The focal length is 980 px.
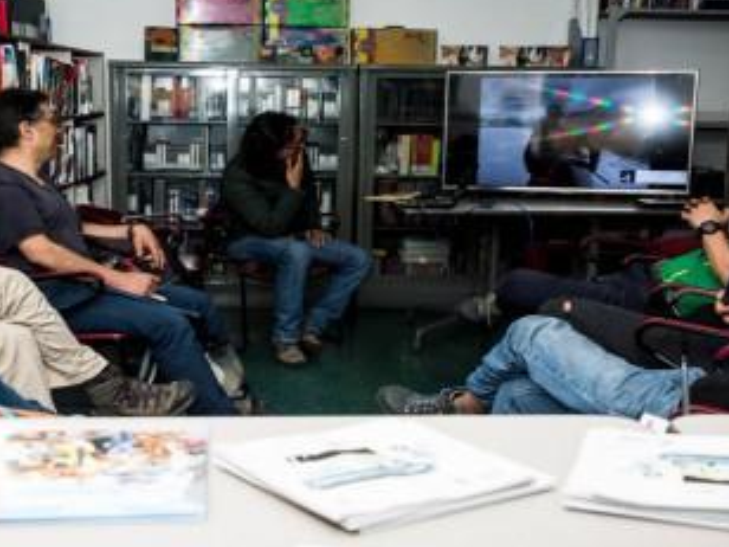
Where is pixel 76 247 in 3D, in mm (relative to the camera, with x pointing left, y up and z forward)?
(1018, 93, 3411)

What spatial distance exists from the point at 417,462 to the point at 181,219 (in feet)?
15.6

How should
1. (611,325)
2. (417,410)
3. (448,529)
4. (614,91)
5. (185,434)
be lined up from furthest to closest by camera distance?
(614,91), (417,410), (611,325), (185,434), (448,529)

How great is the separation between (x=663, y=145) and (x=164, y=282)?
2.94 m

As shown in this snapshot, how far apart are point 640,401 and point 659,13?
3943 mm

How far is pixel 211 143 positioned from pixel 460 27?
5.35 ft

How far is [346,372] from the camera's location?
428 cm

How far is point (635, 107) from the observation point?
545 centimetres

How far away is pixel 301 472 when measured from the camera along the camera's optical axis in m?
0.91

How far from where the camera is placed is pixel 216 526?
2.66 feet

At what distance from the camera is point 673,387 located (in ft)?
6.98

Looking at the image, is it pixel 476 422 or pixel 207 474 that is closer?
pixel 207 474

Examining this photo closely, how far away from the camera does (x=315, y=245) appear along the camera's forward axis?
478cm

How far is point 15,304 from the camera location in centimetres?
270

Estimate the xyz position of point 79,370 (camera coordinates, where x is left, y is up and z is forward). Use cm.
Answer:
(87, -30, 293)

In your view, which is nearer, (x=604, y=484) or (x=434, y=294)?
(x=604, y=484)

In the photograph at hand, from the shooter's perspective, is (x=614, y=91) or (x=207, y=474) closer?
(x=207, y=474)

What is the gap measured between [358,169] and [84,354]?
2.85m

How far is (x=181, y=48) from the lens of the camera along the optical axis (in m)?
5.40

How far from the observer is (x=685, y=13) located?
220 inches

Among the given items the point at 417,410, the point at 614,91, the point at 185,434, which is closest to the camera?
the point at 185,434

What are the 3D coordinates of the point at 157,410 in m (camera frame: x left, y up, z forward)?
(0.65, -0.43, 3.04)

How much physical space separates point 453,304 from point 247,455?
4.76m
